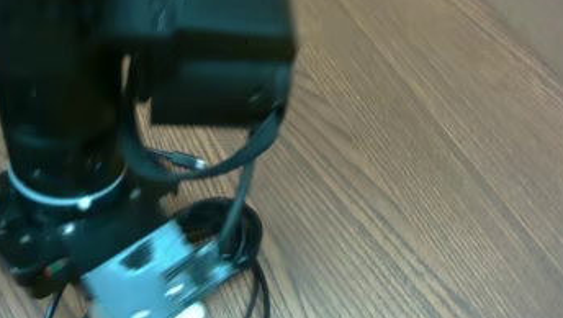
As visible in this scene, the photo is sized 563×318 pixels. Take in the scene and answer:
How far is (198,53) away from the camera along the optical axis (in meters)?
0.202

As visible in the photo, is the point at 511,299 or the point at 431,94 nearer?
the point at 511,299

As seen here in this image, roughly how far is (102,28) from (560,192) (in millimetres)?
475

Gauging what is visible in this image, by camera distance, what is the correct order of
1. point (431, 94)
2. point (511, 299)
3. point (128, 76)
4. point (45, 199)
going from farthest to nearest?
point (431, 94) → point (511, 299) → point (45, 199) → point (128, 76)

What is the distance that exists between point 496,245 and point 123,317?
354 millimetres

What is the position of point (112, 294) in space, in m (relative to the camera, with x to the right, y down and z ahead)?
(-0.082, 0.065, 0.248)

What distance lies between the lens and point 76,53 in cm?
17.6

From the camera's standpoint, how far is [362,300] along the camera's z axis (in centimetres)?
43.5

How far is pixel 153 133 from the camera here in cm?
48.9

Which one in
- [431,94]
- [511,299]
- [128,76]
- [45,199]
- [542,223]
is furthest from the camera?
[431,94]

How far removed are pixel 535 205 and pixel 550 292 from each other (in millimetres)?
84

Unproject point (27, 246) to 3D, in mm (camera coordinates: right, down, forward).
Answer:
(-124, 43, 248)

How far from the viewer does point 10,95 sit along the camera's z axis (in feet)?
0.659

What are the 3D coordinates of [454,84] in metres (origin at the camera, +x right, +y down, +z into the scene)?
(0.180, -0.078, 0.575)

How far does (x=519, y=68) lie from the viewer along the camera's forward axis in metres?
0.601

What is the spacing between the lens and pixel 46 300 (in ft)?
1.298

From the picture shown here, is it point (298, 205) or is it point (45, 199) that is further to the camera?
point (298, 205)

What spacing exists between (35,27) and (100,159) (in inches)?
3.71

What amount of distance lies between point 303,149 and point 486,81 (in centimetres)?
22.5

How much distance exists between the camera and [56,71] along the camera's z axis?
0.596ft

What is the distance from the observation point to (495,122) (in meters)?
0.556

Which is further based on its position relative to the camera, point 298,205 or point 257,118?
point 298,205

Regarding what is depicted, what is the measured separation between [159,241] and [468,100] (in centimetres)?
40.6
